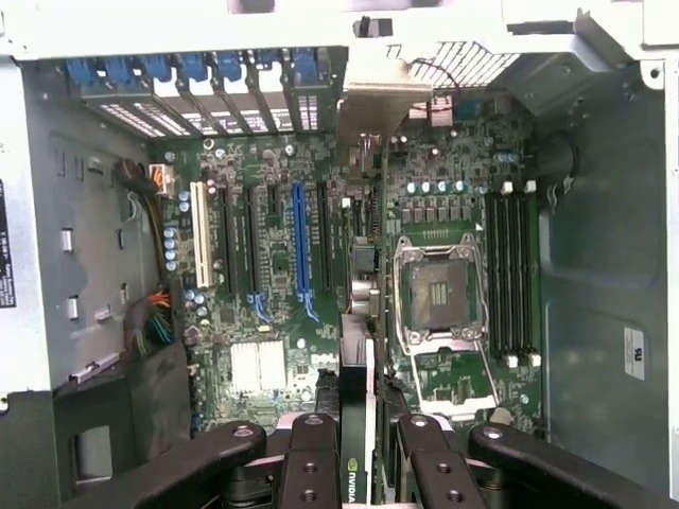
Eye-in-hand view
Looking through the camera, the processor socket at <440, 293> is about 14.2 inches away.
The blue connector at <299, 238> has a depth from the camera of 13.7 inches.
Taking depth into account, the surface at <413, 227> and the processor socket at <440, 293> are 2.4 inches apart.
The distance separating the surface at <158, 367> and the blue connector at <299, 238> is roughly 5.7 inches.
The scene depth at the surface at <198, 67> is 9.0 inches.
The range from the camera to the surface at <346, 406> is 5.1 inches.
